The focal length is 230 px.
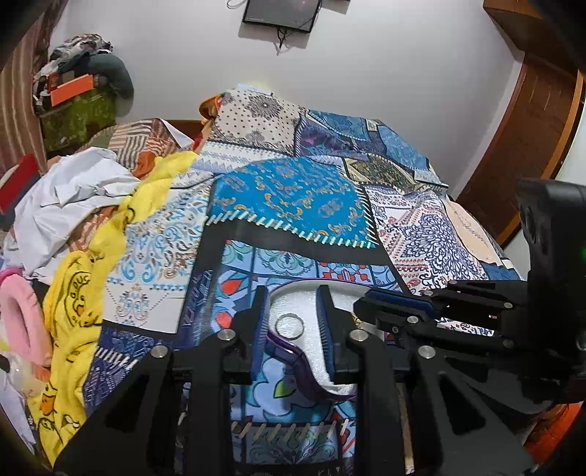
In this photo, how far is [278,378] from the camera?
0.142 m

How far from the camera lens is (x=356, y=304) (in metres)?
0.149

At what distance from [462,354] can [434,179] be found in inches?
28.49

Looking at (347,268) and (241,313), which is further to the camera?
(347,268)

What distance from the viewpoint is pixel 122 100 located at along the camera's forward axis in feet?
3.305

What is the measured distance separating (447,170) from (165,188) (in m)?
2.295

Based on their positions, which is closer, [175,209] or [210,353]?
[210,353]

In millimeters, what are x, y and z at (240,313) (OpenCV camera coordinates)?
(-24, 35, 95)

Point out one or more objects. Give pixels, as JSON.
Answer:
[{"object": "silver band", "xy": [289, 325]}]

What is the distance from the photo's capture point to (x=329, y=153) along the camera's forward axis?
0.616m

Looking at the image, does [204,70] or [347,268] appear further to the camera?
[204,70]

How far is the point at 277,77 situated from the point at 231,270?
4.551ft

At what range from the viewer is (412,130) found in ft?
4.777

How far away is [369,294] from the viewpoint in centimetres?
14.9

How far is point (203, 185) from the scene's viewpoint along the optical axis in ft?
0.874

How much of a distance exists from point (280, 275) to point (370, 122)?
83.2cm

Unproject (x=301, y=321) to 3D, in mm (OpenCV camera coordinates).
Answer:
(6, 64, 162)

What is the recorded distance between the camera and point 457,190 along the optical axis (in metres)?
1.899
